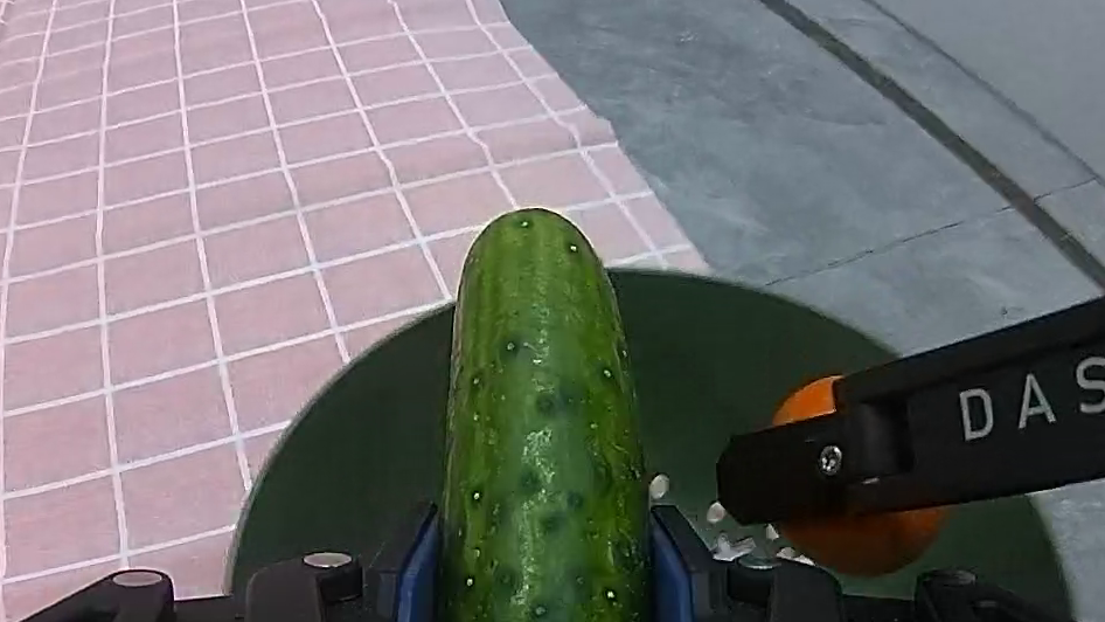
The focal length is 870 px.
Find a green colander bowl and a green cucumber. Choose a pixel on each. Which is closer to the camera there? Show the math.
Green colander bowl: pixel (339, 450), depth ≈ 21.2 cm
Green cucumber: pixel (541, 496), depth ≈ 12.4 cm
Comparison: 12.4 < 21.2
Closer: green cucumber
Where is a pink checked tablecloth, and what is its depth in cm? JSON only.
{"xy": [80, 193], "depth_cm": 38.0}
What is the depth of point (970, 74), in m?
1.39
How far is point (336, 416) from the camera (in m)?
0.21
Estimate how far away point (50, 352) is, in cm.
30.8
